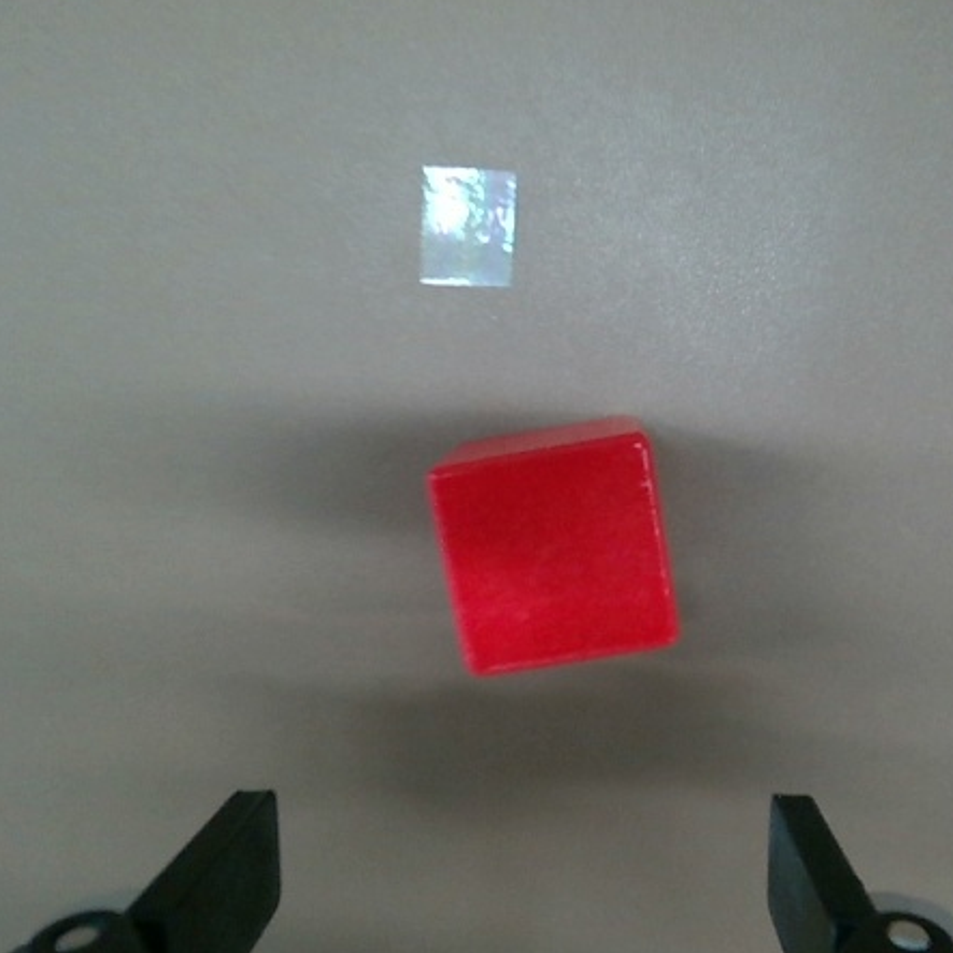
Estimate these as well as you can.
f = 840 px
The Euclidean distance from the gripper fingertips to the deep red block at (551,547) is 55 mm.
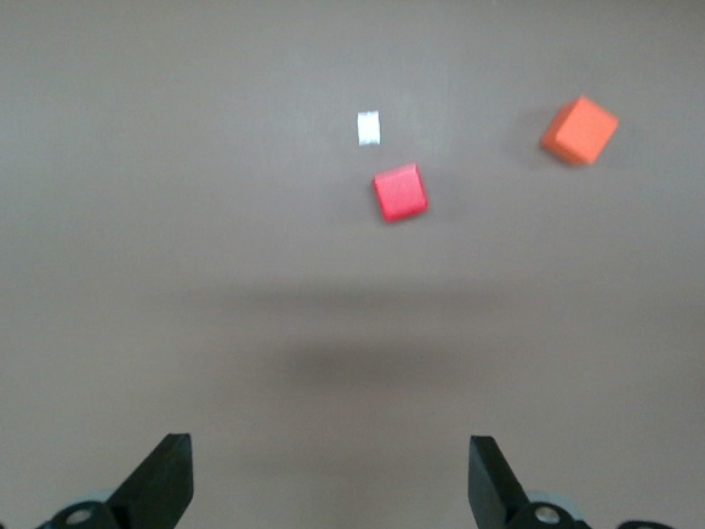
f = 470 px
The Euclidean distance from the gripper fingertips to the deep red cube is 372 mm.
